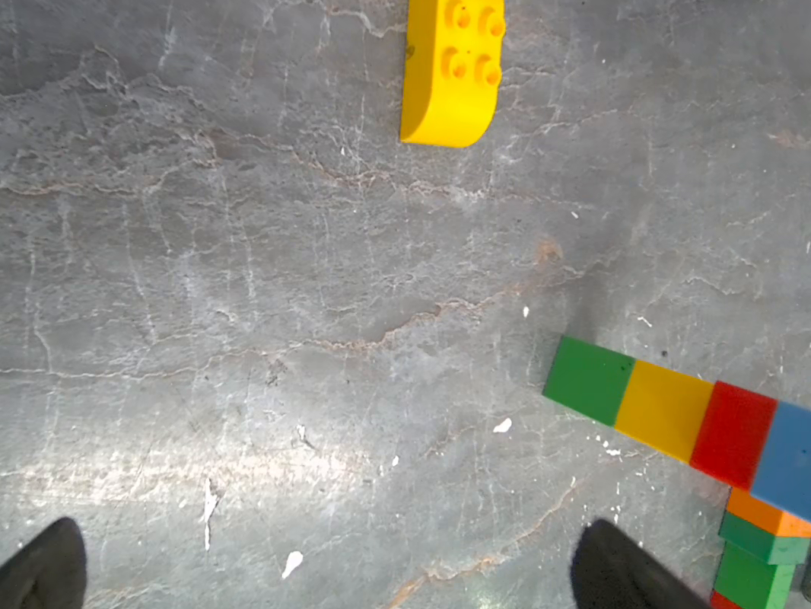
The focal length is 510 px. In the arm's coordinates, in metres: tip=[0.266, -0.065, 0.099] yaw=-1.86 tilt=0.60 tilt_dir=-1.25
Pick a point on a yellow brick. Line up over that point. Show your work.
Yellow brick: pixel (666, 402)
Spot straight below the gripper: (202, 373)
Error right in the picture ≈ 0.177 m
Error up in the picture ≈ -0.027 m
Picture right, in the arm's axes = (cos(yaw), sin(yaw)) = (cos(-1.86), sin(-1.86)) = (-0.285, -0.958)
Picture up, in the arm's axes = (-sin(yaw), cos(yaw)) = (0.958, -0.285)
Move = error right × picture right + error up × picture up = 0.177 × (-0.285, -0.958) + (-0.027) × (0.958, -0.285) = (-0.076, -0.162) m
Target = tip + move = (0.266, -0.065) + (-0.076, -0.162) = (0.190, -0.227) m
Length of the move = √((-0.076)² + (-0.162)²) = 0.179 m
Lined up already (within 0.02 m)? 0.179 ≥ 0.02, so no
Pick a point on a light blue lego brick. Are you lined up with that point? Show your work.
Light blue lego brick: pixel (803, 456)
Spot straight below the gripper: (202, 373)
Error right in the picture ≈ 0.168 m
Error up in the picture ≈ -0.023 m
Picture right, in the arm's axes = (cos(yaw), sin(yaw)) = (cos(-1.86), sin(-1.86)) = (-0.285, -0.958)
Picture up, in the arm's axes = (-sin(yaw), cos(yaw)) = (0.958, -0.285)
Move = error right × picture right + error up × picture up = 0.168 × (-0.285, -0.958) + (-0.023) × (0.958, -0.285) = (-0.070, -0.154) m
Target = tip + move = (0.266, -0.065) + (-0.070, -0.154) = (0.196, -0.219) m
Length of the move = √((-0.070)² + (-0.154)²) = 0.169 m
Lined up (within 0.02 m)? 0.169 ≥ 0.02, so no
